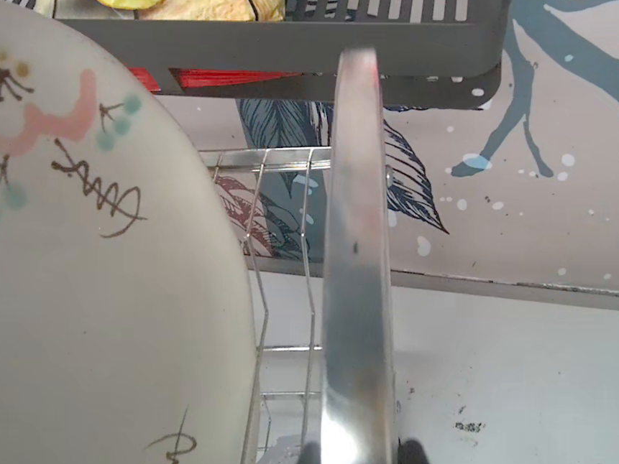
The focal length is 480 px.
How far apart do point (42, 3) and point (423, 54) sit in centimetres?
22.9

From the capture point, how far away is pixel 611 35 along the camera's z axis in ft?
1.164

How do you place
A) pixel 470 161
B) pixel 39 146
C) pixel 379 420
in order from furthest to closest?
pixel 470 161 → pixel 39 146 → pixel 379 420

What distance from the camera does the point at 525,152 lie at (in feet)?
1.497

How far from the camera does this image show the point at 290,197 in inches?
23.18

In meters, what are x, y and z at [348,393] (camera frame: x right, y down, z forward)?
(0.007, 0.024, 0.079)

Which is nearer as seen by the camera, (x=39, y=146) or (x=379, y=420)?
(x=379, y=420)

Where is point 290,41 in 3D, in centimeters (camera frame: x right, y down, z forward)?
(-0.9, -9.3, 24.8)

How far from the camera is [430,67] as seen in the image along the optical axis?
0.775ft

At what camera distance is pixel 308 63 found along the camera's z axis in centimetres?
25.8

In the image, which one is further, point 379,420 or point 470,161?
point 470,161

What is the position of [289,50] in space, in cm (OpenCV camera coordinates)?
(-0.9, -9.1, 25.3)

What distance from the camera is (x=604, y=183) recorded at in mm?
454

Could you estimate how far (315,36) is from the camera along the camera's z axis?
23.9 centimetres

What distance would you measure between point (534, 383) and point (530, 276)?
5.37 inches

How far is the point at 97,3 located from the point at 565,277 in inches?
21.09

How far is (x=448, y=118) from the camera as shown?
454 millimetres

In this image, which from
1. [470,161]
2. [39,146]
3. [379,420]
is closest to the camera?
[379,420]

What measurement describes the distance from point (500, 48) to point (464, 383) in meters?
0.356

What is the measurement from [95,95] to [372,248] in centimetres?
11.0

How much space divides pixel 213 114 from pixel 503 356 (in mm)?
392

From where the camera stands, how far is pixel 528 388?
47.8cm
